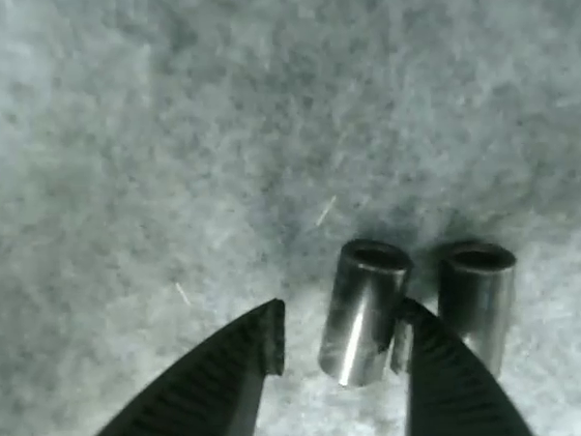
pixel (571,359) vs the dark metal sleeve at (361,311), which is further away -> pixel (571,359)
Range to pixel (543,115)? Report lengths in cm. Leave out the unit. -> 11
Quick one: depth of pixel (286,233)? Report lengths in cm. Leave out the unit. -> 12
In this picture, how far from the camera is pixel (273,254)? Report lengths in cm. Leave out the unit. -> 12
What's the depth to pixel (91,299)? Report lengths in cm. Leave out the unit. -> 12
